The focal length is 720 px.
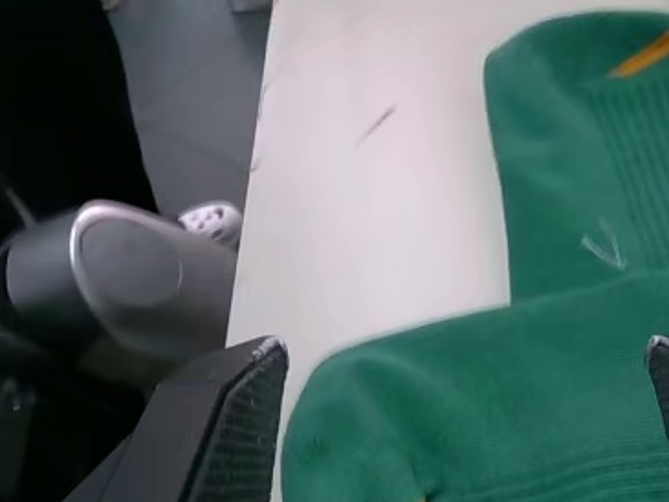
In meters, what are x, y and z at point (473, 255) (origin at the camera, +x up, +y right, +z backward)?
(-0.001, 0.038, -0.194)

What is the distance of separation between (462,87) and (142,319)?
20.9 cm

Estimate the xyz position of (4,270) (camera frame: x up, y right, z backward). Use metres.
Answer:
(-0.010, -0.159, -0.363)

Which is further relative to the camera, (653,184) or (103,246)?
(103,246)

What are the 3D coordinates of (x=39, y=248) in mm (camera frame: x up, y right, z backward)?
(1, -144, -368)

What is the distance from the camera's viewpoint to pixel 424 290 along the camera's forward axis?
0.19 metres

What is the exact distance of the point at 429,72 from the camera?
0.25m

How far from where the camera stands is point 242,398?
0.08 m

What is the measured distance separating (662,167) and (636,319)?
5.2cm

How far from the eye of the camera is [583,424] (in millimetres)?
145

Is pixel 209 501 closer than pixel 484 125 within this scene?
Yes

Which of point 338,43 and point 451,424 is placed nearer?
point 451,424

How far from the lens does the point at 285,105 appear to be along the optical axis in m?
0.25

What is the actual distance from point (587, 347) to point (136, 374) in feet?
0.87

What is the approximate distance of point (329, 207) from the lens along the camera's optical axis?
21.7 cm

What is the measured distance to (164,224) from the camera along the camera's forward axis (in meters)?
0.41

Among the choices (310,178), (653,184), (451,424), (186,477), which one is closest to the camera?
(186,477)

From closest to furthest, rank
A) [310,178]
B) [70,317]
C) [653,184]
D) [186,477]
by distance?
[186,477]
[653,184]
[310,178]
[70,317]

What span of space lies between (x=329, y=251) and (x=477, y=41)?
0.10 metres

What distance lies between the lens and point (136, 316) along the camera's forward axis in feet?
1.20

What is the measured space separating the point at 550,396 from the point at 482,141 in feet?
0.31

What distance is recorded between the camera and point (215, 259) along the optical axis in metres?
0.42

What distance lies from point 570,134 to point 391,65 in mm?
75
